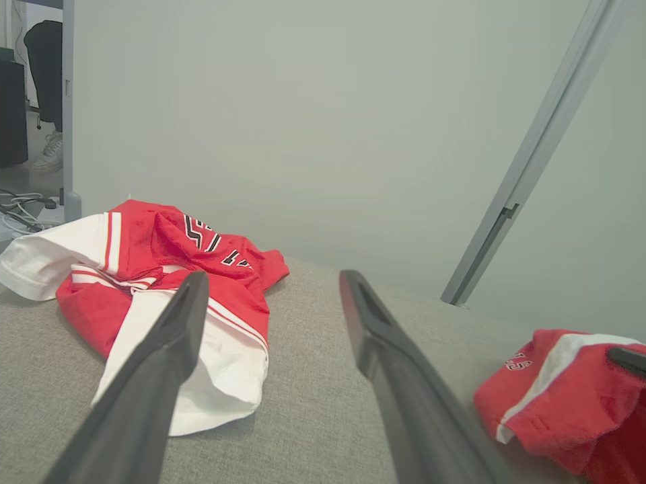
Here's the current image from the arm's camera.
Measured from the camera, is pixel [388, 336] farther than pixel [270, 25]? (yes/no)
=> no
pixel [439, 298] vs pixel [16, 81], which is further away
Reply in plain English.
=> Pixel [16, 81], by depth.
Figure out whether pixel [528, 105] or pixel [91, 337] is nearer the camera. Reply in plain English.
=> Pixel [91, 337] is the nearer one.
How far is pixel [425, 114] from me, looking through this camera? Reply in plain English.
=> Approximately 68.9 cm.
